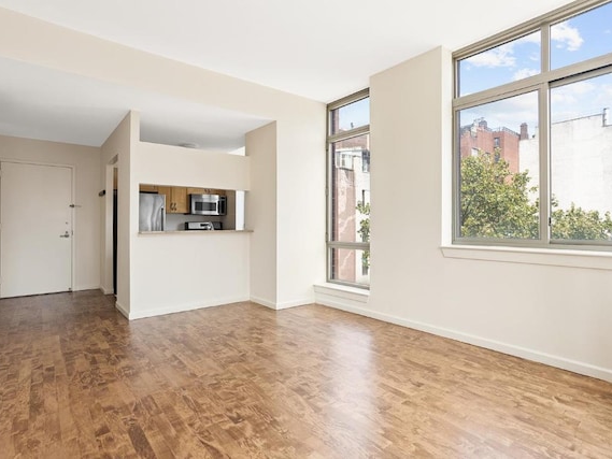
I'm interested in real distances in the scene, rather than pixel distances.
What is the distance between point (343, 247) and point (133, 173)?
283 cm

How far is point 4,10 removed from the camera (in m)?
2.95

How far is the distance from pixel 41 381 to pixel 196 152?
9.94 ft

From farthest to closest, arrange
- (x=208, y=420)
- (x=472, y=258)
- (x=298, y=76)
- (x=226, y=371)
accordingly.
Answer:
1. (x=298, y=76)
2. (x=472, y=258)
3. (x=226, y=371)
4. (x=208, y=420)

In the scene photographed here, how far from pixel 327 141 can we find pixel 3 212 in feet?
16.4

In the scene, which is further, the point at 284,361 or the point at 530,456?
the point at 284,361

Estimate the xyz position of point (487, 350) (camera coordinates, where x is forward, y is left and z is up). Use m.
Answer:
(3.15, -1.59, -1.07)

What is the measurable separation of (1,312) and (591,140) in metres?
6.59

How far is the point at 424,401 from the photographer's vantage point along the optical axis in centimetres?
223

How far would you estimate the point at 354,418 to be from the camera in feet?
6.68

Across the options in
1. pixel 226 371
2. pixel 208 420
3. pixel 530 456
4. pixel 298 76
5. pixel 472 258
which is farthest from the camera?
pixel 298 76

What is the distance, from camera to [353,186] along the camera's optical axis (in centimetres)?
495

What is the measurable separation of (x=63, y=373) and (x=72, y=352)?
513mm

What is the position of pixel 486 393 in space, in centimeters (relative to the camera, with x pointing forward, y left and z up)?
(233, -118, -107)

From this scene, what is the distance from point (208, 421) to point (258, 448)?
0.40 metres

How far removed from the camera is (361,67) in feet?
13.3

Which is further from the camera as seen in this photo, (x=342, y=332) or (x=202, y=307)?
(x=202, y=307)

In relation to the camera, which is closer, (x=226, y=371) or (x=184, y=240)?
(x=226, y=371)

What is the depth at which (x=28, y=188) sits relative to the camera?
565 centimetres

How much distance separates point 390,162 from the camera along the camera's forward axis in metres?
4.02

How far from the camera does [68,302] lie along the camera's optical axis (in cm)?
516

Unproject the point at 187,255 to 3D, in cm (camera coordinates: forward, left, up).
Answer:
(469, 154, -34)

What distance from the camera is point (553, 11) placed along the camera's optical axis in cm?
297
